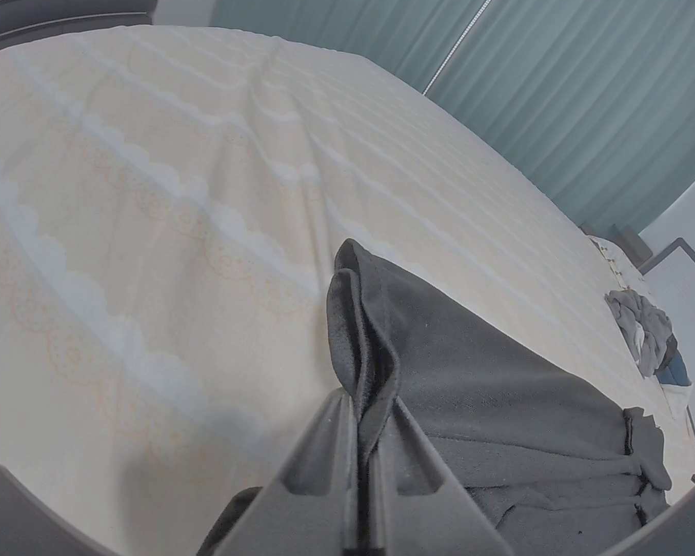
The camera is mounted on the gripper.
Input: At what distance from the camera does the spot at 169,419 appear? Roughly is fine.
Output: 8 cm
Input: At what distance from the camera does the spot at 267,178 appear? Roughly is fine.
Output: 17 cm
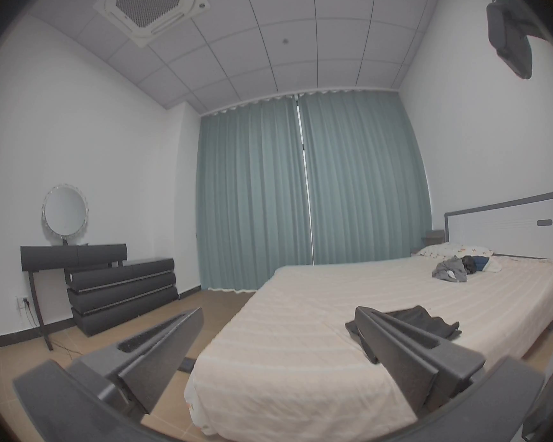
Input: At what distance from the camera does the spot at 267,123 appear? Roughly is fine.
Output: 227 cm
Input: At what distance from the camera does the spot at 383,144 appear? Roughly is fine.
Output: 192 cm
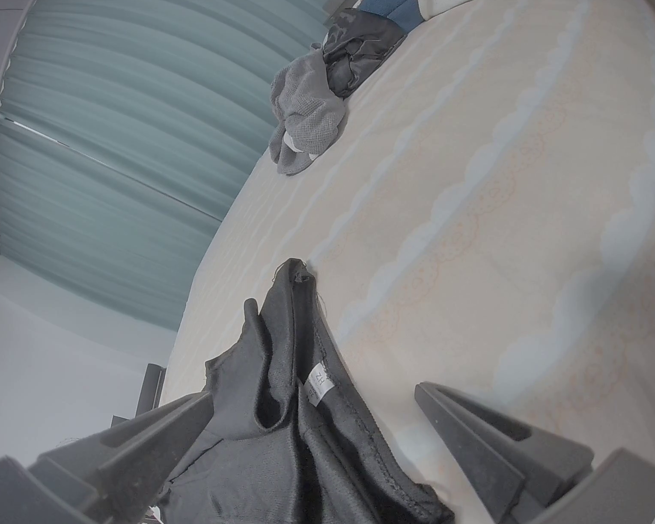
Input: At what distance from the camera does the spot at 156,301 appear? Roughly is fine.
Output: 187 cm
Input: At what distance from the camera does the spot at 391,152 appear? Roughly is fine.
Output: 17 cm
